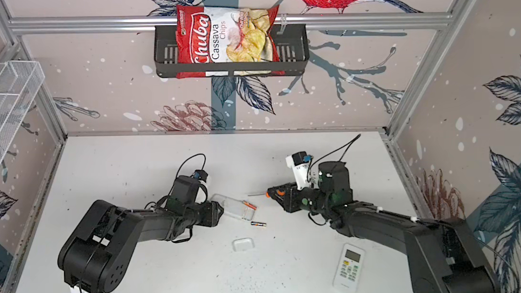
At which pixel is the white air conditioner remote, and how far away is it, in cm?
(348, 270), 89.4 cm
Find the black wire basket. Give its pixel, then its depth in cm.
(293, 44), 96.1 cm
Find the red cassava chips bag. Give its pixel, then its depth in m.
(204, 35), 0.884 m
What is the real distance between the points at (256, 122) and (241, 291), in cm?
60.9
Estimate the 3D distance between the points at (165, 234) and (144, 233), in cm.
10.0
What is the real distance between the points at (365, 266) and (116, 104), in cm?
91.1
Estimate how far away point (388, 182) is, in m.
1.099
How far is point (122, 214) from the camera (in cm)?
58.9
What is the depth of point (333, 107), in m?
1.213
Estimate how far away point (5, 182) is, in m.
0.967
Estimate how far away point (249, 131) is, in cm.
128.1
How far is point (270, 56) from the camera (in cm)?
88.7
